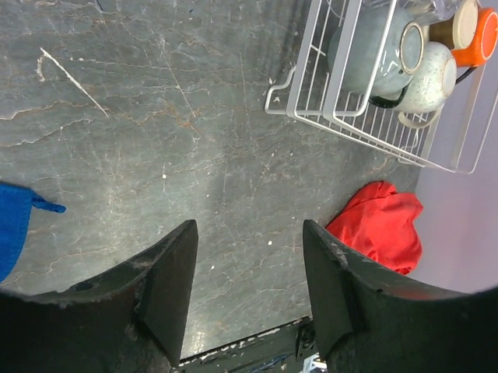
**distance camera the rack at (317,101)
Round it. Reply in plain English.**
45 cm, roughly.

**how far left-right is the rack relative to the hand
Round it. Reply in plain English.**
That's 10 cm to the right.

